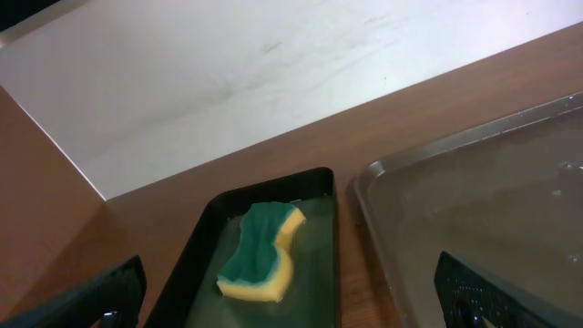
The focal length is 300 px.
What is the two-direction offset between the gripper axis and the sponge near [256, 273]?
Shift 3.7 centimetres left and 15.9 centimetres down.

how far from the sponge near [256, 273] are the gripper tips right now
About 22.2 centimetres straight-line.

